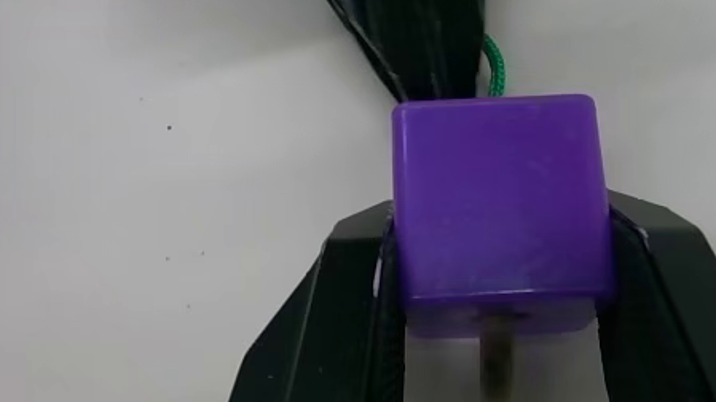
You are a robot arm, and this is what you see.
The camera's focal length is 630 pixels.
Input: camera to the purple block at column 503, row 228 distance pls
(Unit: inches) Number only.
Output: 3.1
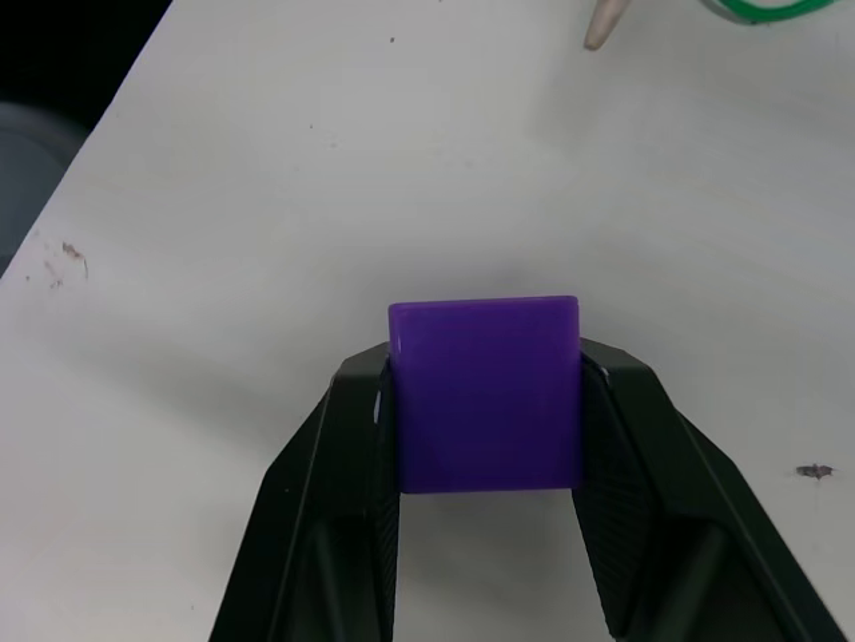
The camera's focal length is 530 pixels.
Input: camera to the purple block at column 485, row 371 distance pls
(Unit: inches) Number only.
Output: 3.1
